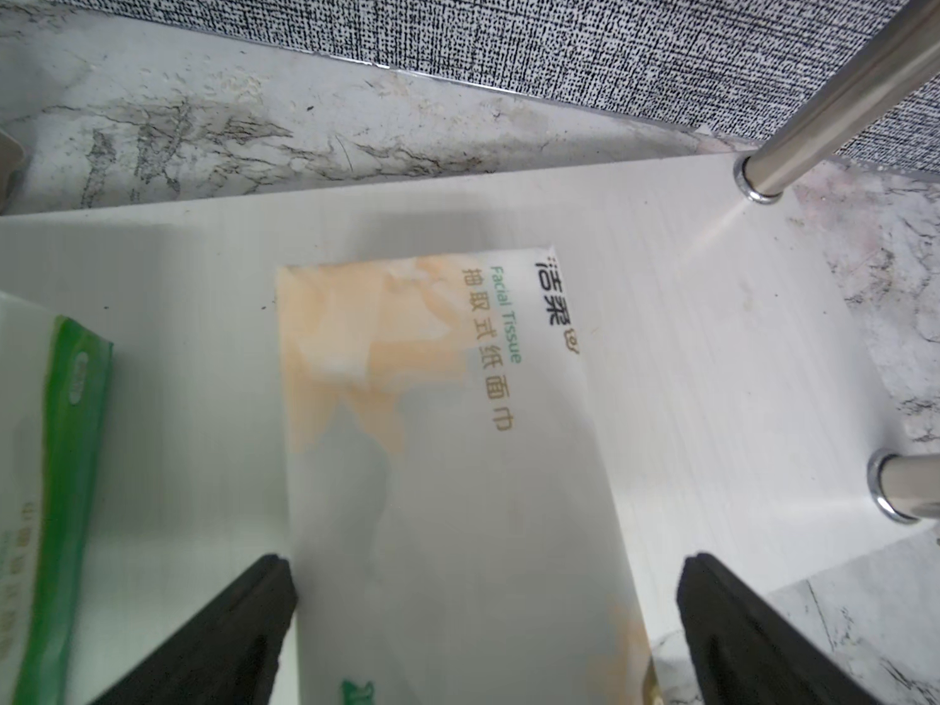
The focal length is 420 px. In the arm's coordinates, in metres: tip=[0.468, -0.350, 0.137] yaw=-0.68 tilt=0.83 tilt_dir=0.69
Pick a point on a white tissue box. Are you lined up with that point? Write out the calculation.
White tissue box: pixel (450, 473)
Going straight down, the gripper lands at: (473, 569)
Error right in the image ≈ -0.006 m
Error up in the image ≈ 0.020 m
Image right, in the arm's axes = (cos(yaw), sin(yaw)) = (cos(-0.68), sin(-0.68)) = (0.778, -0.629)
Image up, in the arm's axes = (-sin(yaw), cos(yaw)) = (0.629, 0.778)
Move = error right × image right + error up × image up = -0.006 × (0.778, -0.629) + 0.020 × (0.629, 0.778) = (0.008, 0.019) m
Goal = tip + move = (0.468, -0.350) + (0.008, 0.019) = (0.476, -0.331) m
Length of the move = √(0.008² + 0.019²) = 0.021 m
Lined up (within 0.02 m)? 0.021 ≥ 0.02, so no
